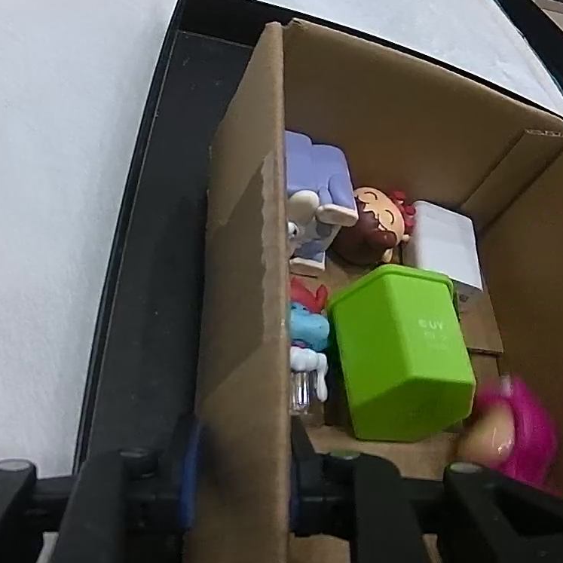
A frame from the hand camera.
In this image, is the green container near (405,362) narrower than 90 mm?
Yes.
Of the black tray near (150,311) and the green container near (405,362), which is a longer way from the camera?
The black tray, it's more distant.
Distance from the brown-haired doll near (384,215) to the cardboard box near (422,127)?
I get 44 mm.
